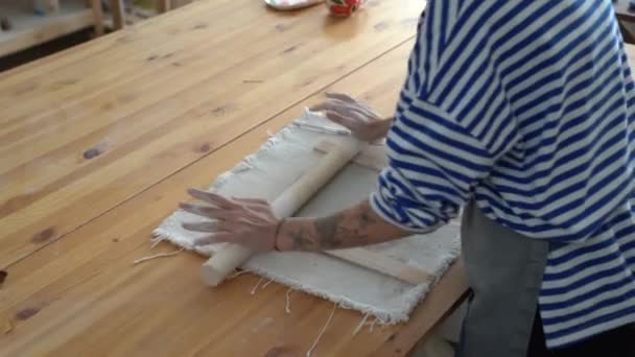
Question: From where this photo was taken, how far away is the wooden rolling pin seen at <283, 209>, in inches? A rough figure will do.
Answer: 76 inches.

